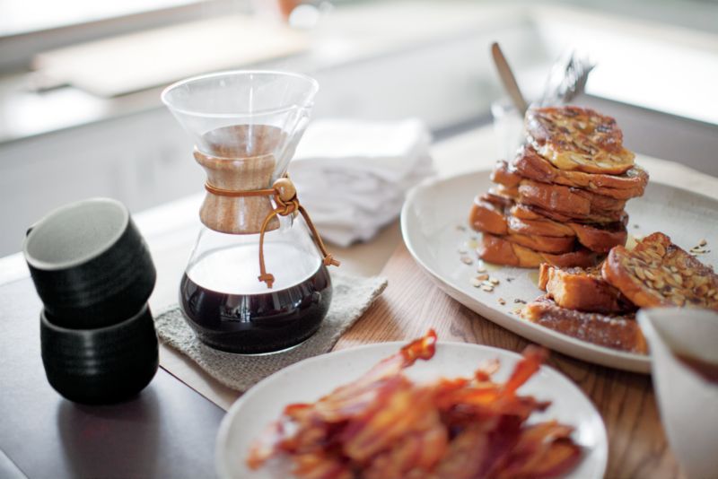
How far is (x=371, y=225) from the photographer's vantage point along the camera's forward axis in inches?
52.6

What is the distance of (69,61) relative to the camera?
94.5 inches

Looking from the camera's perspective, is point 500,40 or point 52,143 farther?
point 500,40

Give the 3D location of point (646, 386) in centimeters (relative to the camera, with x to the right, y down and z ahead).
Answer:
(34, 18, 90)

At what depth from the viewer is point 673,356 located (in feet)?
2.16

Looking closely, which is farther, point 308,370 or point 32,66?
point 32,66

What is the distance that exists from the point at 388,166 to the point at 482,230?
23 centimetres

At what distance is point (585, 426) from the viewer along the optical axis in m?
0.75

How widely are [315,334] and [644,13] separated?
2.93 m

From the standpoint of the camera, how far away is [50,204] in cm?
211

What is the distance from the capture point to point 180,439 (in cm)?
85

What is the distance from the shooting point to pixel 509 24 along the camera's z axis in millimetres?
3297

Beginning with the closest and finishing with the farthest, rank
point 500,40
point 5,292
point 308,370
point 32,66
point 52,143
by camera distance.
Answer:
point 308,370
point 5,292
point 52,143
point 32,66
point 500,40

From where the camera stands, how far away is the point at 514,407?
2.38 ft

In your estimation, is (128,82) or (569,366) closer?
(569,366)

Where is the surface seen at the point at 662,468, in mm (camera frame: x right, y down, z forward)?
(314, 237, 777)

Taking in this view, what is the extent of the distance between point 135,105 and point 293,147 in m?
1.38

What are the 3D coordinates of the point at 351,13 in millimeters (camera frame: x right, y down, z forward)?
(-33, -991, 3301)

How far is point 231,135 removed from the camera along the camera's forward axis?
892mm

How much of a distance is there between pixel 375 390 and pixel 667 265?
53 cm

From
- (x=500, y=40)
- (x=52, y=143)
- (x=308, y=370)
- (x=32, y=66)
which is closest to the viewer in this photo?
(x=308, y=370)

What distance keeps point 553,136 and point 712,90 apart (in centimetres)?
115

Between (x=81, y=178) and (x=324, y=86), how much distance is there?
92cm
